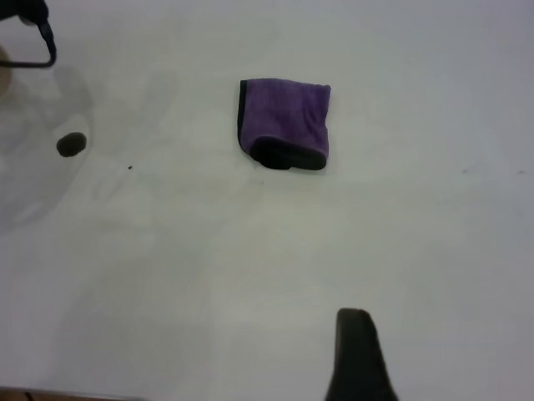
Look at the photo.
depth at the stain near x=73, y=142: 0.598 m
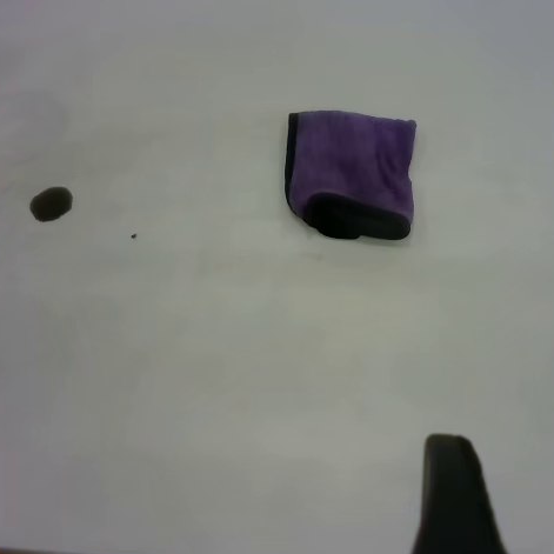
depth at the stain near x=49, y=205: 0.597 m
